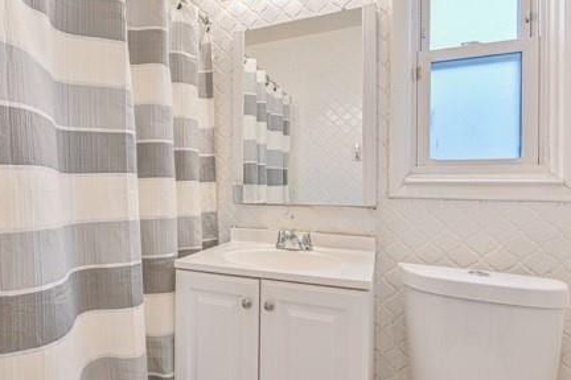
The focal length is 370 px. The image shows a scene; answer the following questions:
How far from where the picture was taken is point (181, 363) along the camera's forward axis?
4.23ft

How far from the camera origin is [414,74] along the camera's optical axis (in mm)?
1505

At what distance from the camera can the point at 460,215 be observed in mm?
1433

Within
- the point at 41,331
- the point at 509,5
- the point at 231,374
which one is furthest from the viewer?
the point at 509,5

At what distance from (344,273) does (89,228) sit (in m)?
0.79

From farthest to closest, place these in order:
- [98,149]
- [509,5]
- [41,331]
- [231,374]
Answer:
1. [509,5]
2. [231,374]
3. [98,149]
4. [41,331]

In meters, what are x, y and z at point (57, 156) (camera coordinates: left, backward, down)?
(0.60, -0.89, -0.09)

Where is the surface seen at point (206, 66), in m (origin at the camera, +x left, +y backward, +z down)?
(0.38, -1.72, -0.59)

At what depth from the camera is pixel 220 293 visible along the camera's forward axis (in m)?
1.25

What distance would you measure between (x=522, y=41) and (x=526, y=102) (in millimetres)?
213

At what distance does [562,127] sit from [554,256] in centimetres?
43

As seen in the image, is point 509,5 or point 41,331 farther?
point 509,5

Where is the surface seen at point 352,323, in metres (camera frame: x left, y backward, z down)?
(-0.19, -1.12, 0.39)

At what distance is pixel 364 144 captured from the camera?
1.54 m

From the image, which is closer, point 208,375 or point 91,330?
point 91,330

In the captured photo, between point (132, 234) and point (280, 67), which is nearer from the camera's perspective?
point (132, 234)

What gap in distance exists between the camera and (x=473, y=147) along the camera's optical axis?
1.47m

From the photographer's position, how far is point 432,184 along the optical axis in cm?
145

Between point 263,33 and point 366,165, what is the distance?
76 cm

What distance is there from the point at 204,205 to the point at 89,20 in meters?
0.91

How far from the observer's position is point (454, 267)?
143cm

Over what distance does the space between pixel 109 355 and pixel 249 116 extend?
3.74ft

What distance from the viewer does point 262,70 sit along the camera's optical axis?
1.70 meters
